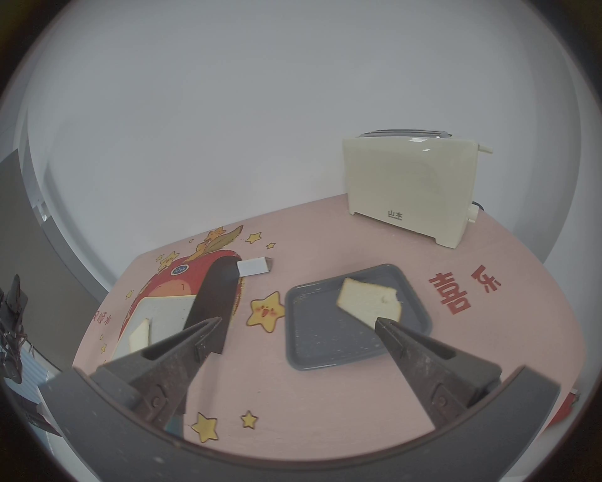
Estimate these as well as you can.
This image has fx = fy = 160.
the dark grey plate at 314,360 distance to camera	15 centimeters.
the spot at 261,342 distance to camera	18 centimeters.
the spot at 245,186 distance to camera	41 centimeters.
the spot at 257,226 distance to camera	42 centimeters.
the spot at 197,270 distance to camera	33 centimeters.
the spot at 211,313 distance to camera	19 centimeters.
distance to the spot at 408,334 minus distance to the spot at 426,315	-7 centimeters.
